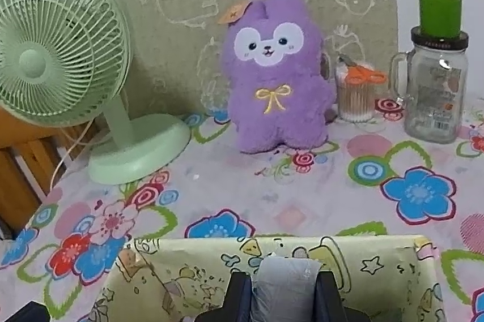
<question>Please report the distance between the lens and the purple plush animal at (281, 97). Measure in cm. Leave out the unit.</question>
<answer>41.1</answer>
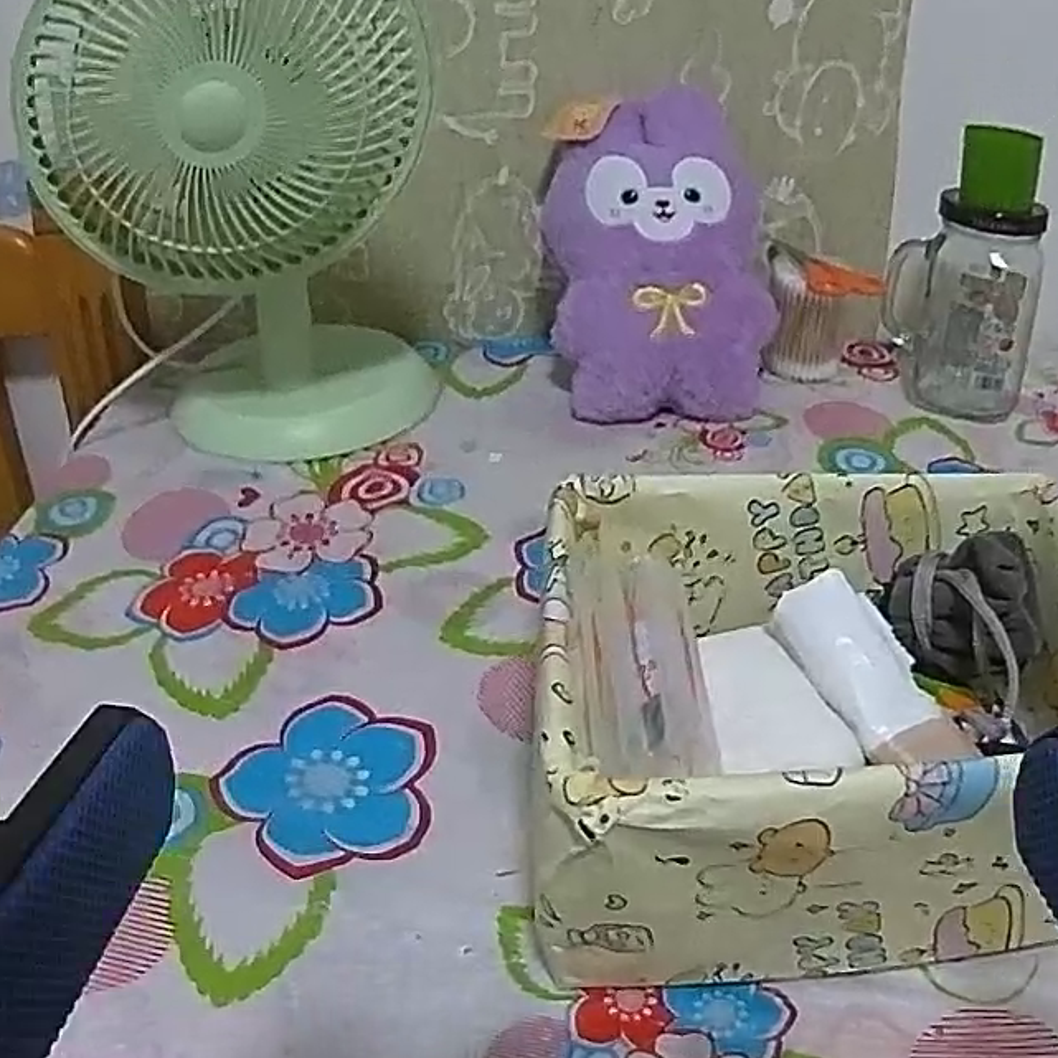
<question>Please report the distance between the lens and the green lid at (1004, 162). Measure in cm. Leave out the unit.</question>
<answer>56.8</answer>
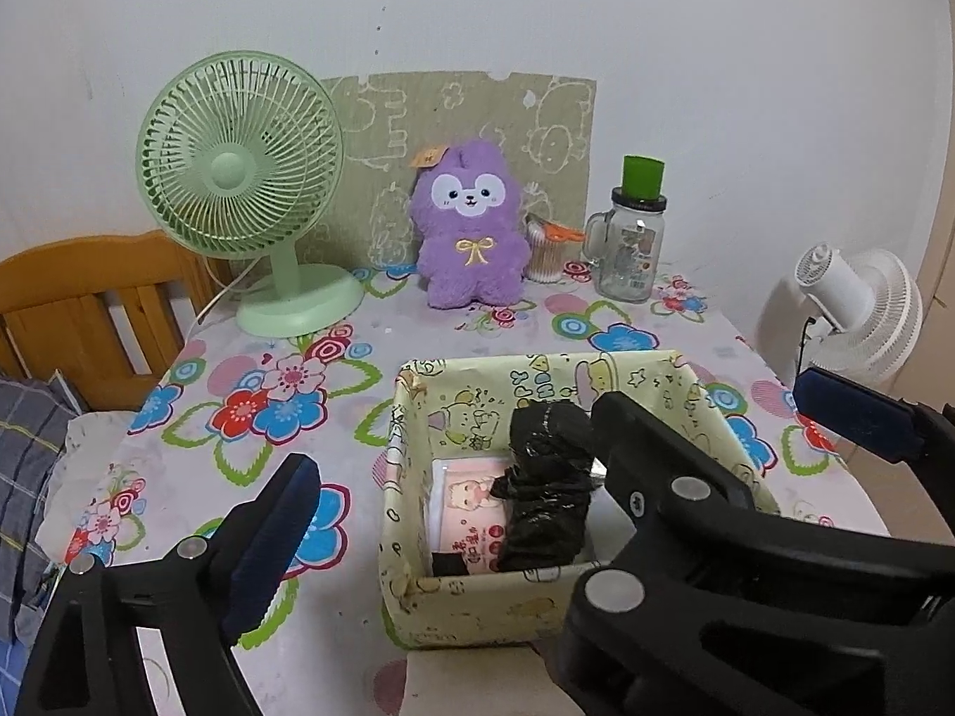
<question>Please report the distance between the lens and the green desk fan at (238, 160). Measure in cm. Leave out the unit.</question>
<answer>32.0</answer>
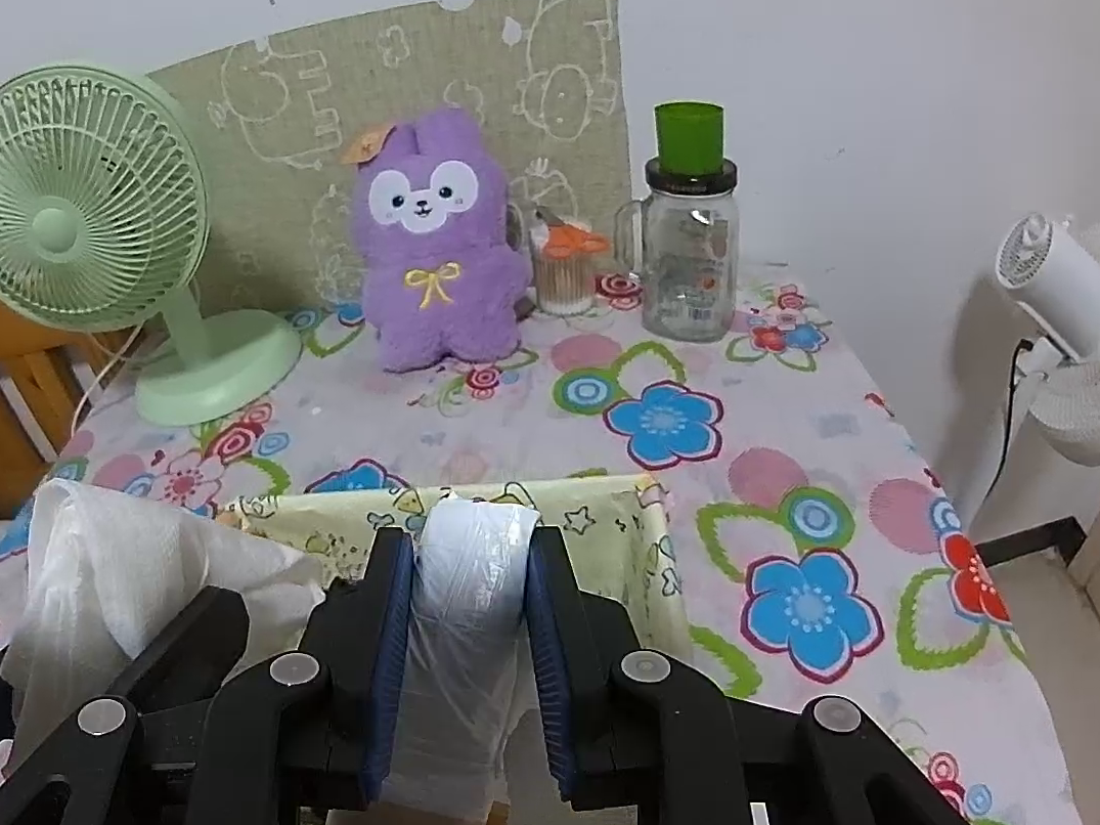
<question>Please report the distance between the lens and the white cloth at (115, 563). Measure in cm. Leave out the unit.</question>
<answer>10.3</answer>
